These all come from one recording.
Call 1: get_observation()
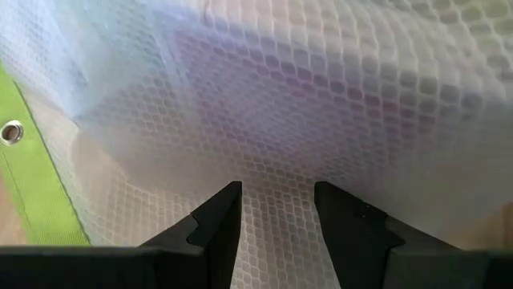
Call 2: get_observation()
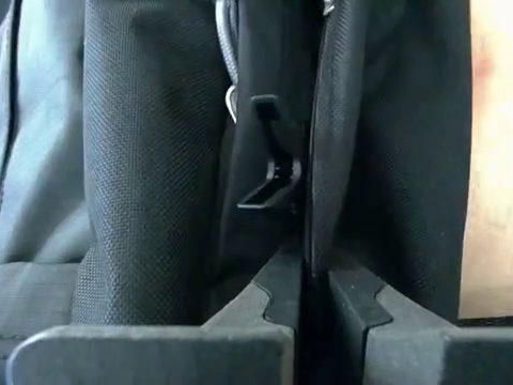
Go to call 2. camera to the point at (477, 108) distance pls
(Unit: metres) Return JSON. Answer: {"value_m": 0.121}
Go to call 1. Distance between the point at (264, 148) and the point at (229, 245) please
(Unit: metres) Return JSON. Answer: {"value_m": 0.043}
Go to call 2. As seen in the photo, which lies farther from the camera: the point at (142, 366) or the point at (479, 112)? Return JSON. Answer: {"value": "point at (479, 112)"}
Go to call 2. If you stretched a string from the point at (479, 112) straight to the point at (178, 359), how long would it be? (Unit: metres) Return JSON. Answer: {"value_m": 0.131}
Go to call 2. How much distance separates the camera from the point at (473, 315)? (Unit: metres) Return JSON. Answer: {"value_m": 0.111}
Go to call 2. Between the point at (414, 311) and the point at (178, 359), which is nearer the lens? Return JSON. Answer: {"value": "point at (178, 359)"}
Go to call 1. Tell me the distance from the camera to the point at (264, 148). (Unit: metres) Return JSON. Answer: {"value_m": 0.107}
